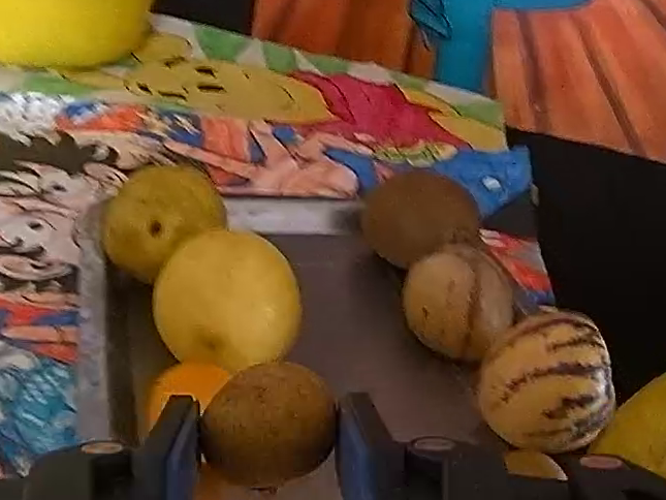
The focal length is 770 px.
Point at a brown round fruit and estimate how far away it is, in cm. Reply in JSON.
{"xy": [268, 427], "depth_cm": 14.0}
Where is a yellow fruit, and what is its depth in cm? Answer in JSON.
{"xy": [228, 297], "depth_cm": 26.7}
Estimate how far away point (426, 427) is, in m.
0.280
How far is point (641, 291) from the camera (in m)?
1.037
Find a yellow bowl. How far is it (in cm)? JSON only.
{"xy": [28, 12], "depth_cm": 53.2}
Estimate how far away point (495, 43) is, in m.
0.914
